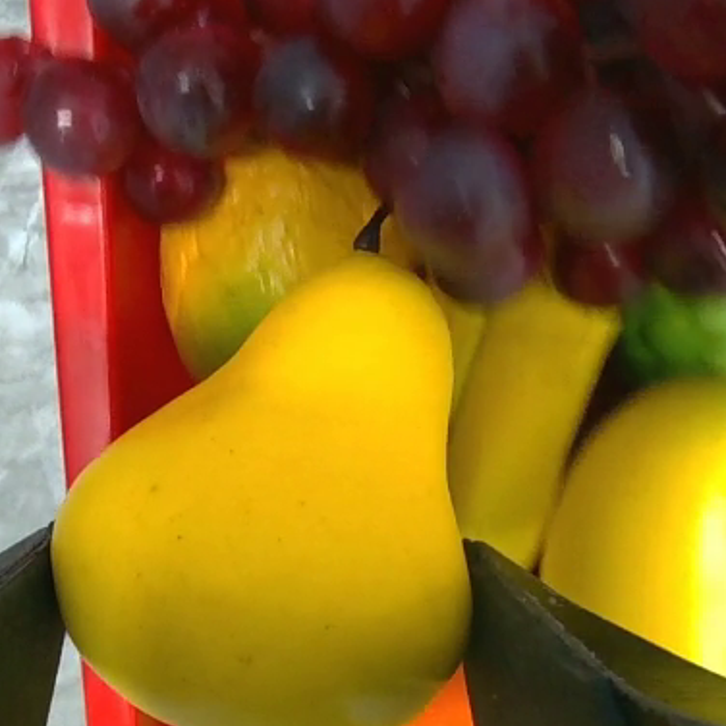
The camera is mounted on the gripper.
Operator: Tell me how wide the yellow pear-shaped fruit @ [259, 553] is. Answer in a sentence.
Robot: I'd say 7.1 cm.
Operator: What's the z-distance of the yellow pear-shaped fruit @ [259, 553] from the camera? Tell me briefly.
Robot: About 11.2 cm.
